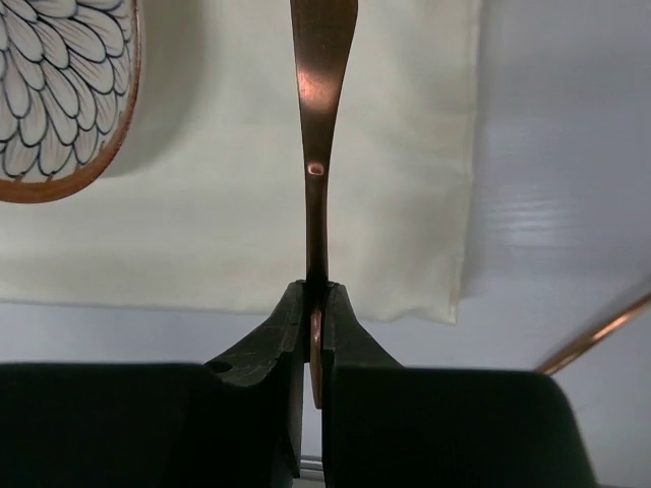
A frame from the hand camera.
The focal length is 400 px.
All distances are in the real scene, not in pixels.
> Can you estimate how far the spot at <381, 206> is from the spot at <91, 325>? Round it. Use a full sentence.
The actual distance between the spot at <91, 325> and the spot at <381, 206> is close to 0.26 m.
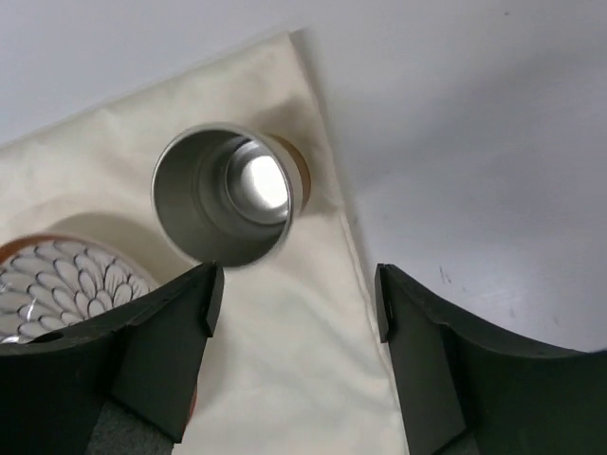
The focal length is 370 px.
> Can you estimate how far the spot at <438, 81> is from the spot at <548, 332>? Round it. Use a full sentence.
The actual distance between the spot at <548, 332> and the spot at <438, 81> is close to 0.19 m.
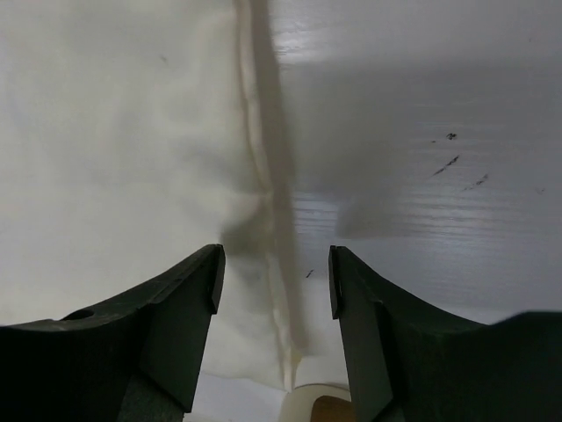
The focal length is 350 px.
> Can you estimate how far the spot at <345, 296> is from the spot at <324, 136>? Round it. Use a full sentence.
The actual distance between the spot at <324, 136> and the spot at <345, 296> is close to 0.06 m.
